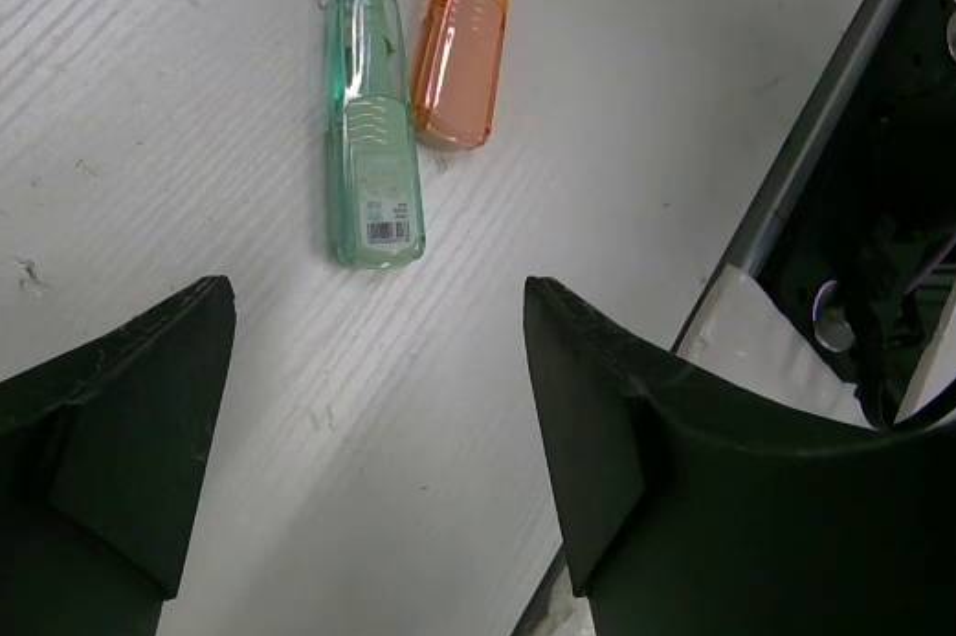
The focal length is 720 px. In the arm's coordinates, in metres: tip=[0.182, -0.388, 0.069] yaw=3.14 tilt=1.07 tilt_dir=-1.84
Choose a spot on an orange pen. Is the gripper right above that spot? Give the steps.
Orange pen: at (455, 85)
Where the gripper would land: (290, 294)
Gap right in the picture ≈ 0.047 m
Gap up in the picture ≈ 0.062 m
Picture right, in the arm's axes = (cos(yaw), sin(yaw)) = (cos(3.14), sin(3.14)) = (-1.000, 0.002)
Picture up, in the arm's axes = (-sin(yaw), cos(yaw)) = (-0.002, -1.000)
Move = gap right × picture right + gap up × picture up = 0.047 × (-1.000, 0.002) + 0.062 × (-0.002, -1.000) = (-0.047, -0.062) m
Target = tip + move = (0.182, -0.388) + (-0.047, -0.062) = (0.135, -0.450) m
Length of the move = √((-0.047)² + (-0.062)²) = 0.078 m
Lined up (within 0.02 m)? 0.078 ≥ 0.02, so no
